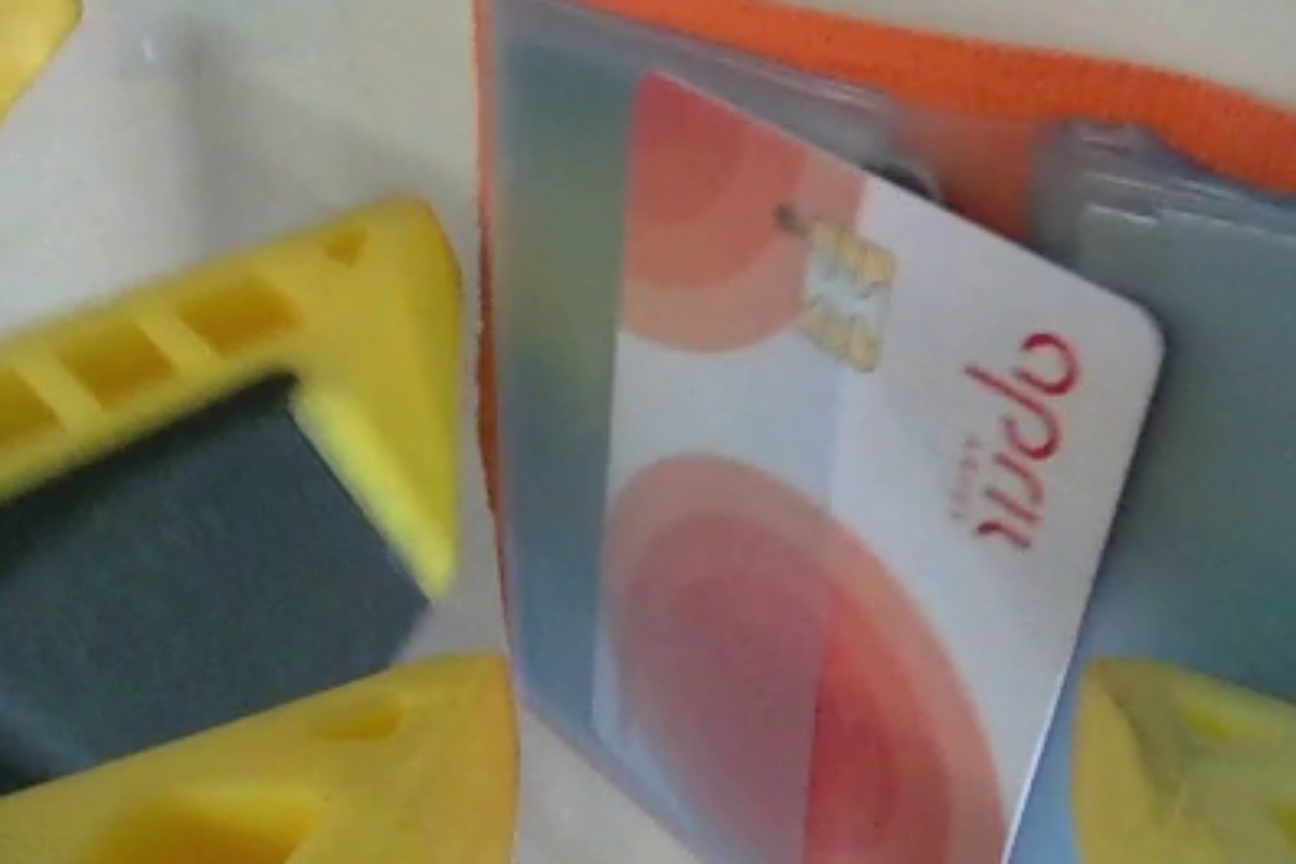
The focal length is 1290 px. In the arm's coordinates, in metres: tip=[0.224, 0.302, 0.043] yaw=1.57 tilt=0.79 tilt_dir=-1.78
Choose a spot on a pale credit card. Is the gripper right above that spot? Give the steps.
Pale credit card: pixel (849, 554)
Spot straight below the gripper: (986, 590)
Gap right in the image ≈ -0.016 m
Gap up in the image ≈ -0.004 m
Image right, in the arm's axes = (cos(yaw), sin(yaw)) = (cos(1.57), sin(1.57)) = (0.001, 1.000)
Image up, in the arm's axes = (-sin(yaw), cos(yaw)) = (-1.000, 0.001)
Move = gap right × image right + gap up × image up = -0.016 × (0.001, 1.000) + (-0.004) × (-1.000, 0.001) = (0.004, -0.016) m
New position = tip + move = (0.224, 0.302) + (0.004, -0.016) = (0.228, 0.286) m
Distance to move = √(0.004² + (-0.016)²) = 0.016 m
Lined up (within 0.02 m)? 0.016 < 0.02, so yes
